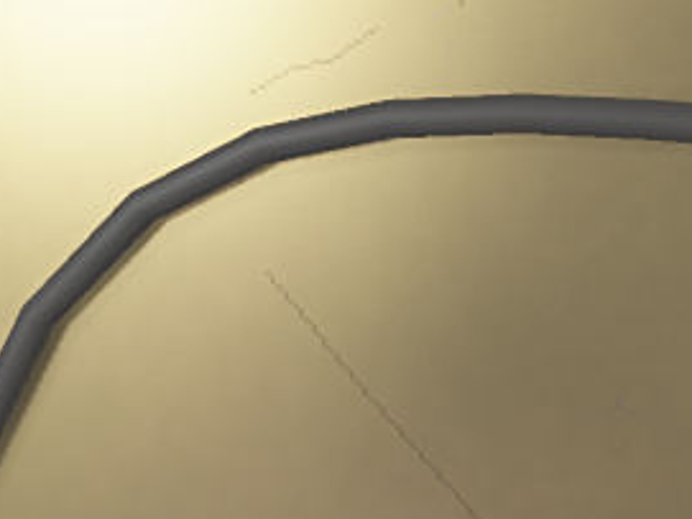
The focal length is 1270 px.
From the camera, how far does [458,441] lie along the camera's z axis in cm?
16.8

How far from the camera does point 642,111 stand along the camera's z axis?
0.150m

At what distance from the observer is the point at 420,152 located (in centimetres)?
16.1

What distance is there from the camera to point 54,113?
0.551ft

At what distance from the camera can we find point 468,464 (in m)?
0.168

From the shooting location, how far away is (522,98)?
153 millimetres

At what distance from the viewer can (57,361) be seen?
0.175m

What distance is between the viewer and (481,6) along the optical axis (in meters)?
0.156
